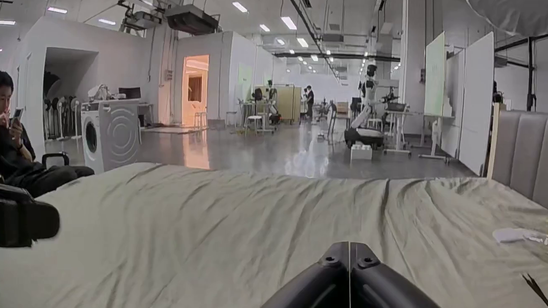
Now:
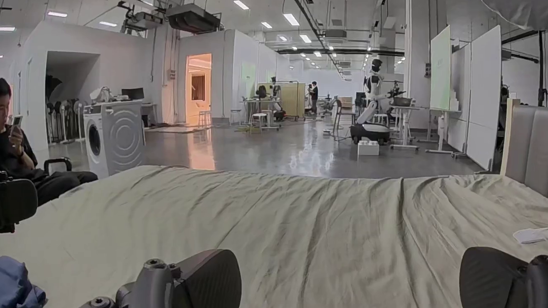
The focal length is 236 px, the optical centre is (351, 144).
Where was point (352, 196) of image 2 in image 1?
[338, 194]
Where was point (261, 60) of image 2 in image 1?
[258, 63]
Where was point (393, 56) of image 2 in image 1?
[389, 62]
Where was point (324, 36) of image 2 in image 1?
[321, 40]
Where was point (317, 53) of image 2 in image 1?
[314, 57]
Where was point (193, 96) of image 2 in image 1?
[189, 97]
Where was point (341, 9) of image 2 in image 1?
[338, 14]
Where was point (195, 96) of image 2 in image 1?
[191, 97]
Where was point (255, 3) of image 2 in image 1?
[254, 6]
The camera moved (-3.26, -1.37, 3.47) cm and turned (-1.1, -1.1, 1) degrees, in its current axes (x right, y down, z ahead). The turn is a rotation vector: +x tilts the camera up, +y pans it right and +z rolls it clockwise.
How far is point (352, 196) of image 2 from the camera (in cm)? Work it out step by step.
In image 1: (338, 194)
Lens distortion: small
With the camera's turn undone = (338, 194) rotated by (1.1, 1.1, -1) degrees = (343, 189)
Shift in x = 343 − 352 = -9 px, too small to triangulate
Depth by eye ≈ 80.8 cm
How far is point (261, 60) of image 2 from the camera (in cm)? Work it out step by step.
In image 1: (258, 63)
Lens distortion: too large to triangulate
Depth by eye ≈ 720.8 cm
